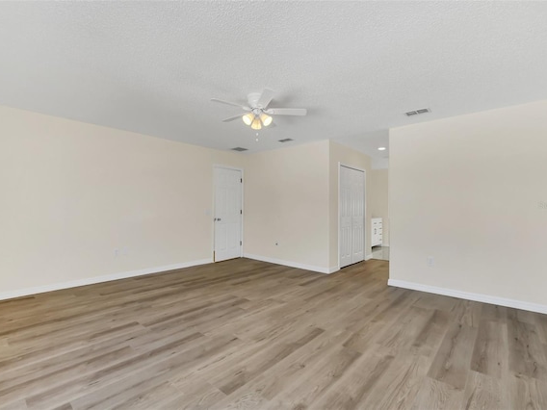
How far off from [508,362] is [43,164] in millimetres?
5874

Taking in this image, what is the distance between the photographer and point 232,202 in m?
6.37

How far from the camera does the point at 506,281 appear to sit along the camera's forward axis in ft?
11.4

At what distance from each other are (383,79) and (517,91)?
164cm

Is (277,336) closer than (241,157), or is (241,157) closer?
(277,336)

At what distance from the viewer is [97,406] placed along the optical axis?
5.29 ft

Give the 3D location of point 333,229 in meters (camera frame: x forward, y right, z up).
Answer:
(5.24, 1.19, -0.49)

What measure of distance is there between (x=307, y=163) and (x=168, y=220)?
3.07m

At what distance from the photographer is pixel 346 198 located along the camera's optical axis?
570cm

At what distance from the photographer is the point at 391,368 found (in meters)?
2.11

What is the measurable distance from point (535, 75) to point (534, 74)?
0.04 meters

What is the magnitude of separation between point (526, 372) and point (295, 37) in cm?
316

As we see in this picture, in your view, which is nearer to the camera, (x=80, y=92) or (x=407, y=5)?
(x=407, y=5)

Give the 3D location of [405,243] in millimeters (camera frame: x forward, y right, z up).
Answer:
(4242, 2107, -608)

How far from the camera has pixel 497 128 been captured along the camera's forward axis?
3.55 m

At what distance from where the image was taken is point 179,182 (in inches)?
210

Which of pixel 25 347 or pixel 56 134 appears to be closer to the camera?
pixel 25 347

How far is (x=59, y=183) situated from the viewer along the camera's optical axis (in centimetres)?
388

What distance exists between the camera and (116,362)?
2.09 metres

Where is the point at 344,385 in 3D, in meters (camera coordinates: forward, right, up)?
(1.89, 0.51, -1.29)

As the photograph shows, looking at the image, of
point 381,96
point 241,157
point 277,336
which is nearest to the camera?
point 277,336

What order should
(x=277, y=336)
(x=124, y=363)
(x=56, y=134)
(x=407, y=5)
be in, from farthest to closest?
(x=56, y=134)
(x=277, y=336)
(x=124, y=363)
(x=407, y=5)

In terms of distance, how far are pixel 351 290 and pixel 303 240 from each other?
63.1 inches
